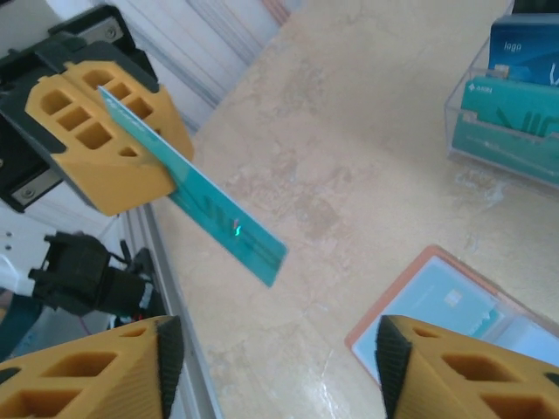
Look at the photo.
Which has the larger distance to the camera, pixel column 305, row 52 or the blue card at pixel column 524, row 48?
Pixel column 305, row 52
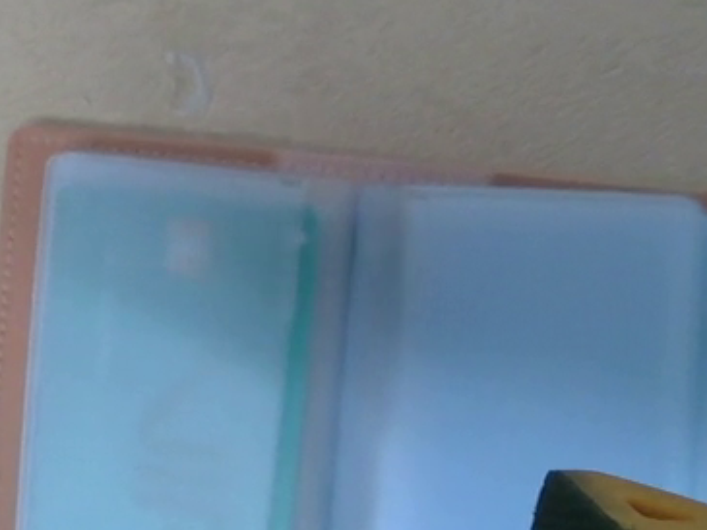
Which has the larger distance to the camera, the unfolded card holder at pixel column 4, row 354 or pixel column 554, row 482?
The unfolded card holder at pixel column 4, row 354
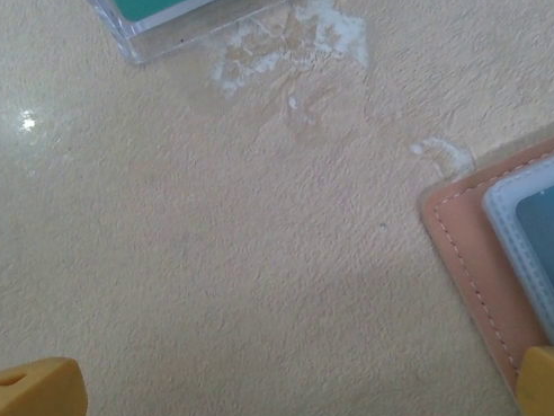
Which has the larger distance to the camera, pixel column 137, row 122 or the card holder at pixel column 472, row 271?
Pixel column 137, row 122
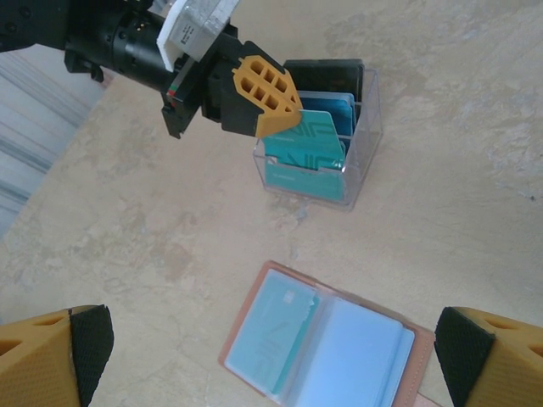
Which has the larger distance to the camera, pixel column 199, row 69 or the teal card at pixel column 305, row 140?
The teal card at pixel column 305, row 140
